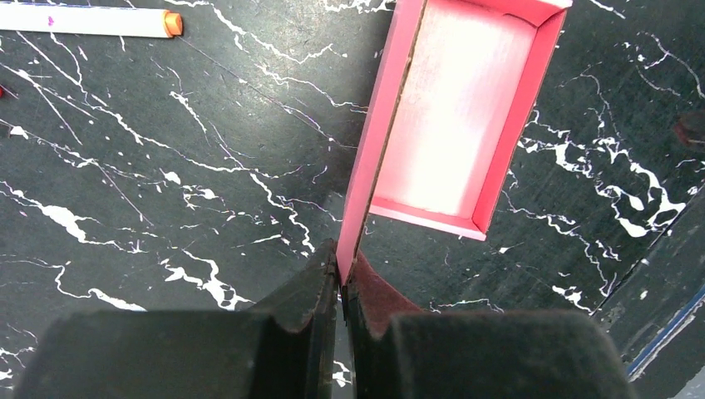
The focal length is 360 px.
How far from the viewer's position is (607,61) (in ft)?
0.721

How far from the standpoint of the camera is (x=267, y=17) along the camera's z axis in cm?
19.3

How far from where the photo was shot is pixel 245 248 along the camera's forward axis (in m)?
0.226

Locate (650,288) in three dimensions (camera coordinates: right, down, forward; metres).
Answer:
(0.233, 0.065, 0.271)

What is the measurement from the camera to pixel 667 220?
25.5 centimetres

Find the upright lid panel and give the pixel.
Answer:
(378, 141)

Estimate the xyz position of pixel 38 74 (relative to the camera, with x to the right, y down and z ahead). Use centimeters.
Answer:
(-16.2, -6.8, 18.8)

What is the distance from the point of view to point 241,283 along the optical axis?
0.761 ft

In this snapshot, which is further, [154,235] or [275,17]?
[154,235]

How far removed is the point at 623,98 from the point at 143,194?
30.4cm

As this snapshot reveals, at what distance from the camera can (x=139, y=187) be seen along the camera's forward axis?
0.685 ft

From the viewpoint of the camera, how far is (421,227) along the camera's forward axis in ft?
0.773

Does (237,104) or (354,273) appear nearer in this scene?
(354,273)

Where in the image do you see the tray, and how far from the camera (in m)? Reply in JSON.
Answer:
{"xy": [453, 125], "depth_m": 0.210}

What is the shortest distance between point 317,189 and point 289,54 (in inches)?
3.11

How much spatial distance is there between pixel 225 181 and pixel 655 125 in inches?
11.01

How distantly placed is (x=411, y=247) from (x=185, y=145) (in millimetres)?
152

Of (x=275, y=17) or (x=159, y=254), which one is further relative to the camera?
(x=159, y=254)

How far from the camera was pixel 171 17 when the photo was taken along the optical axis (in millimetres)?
180
